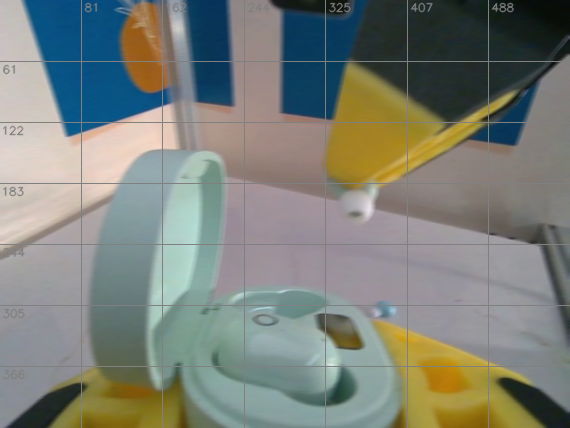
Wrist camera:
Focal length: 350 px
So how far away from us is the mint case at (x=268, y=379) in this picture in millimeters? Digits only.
54

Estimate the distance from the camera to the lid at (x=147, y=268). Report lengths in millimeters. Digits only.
44

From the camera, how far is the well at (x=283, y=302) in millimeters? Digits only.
91

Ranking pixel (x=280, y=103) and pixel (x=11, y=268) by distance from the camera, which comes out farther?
pixel (x=280, y=103)

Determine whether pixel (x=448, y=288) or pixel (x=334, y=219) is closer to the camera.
pixel (x=448, y=288)

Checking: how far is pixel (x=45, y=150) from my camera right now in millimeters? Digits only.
538

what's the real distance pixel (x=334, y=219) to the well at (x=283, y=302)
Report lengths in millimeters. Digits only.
512

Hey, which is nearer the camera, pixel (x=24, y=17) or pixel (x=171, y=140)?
pixel (x=24, y=17)

